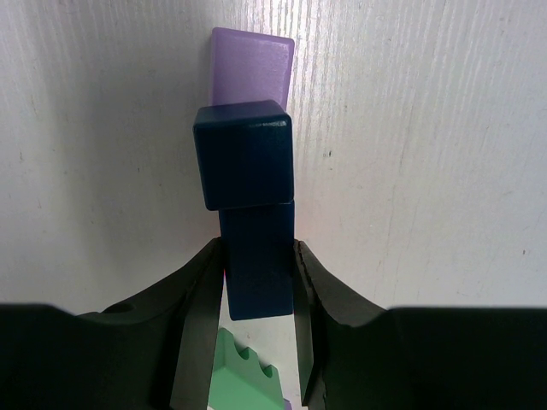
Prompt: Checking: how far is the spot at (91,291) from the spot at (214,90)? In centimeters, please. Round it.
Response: approx 14 cm

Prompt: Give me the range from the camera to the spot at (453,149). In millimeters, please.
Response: Its depth is about 180 mm.

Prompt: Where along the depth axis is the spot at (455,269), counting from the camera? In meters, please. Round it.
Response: Depth: 0.22 m.

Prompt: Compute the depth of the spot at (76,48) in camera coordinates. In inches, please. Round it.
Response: Depth: 5 in.

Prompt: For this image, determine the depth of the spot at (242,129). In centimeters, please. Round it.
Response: Roughly 10 cm.

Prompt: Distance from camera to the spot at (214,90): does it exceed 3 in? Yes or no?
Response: Yes

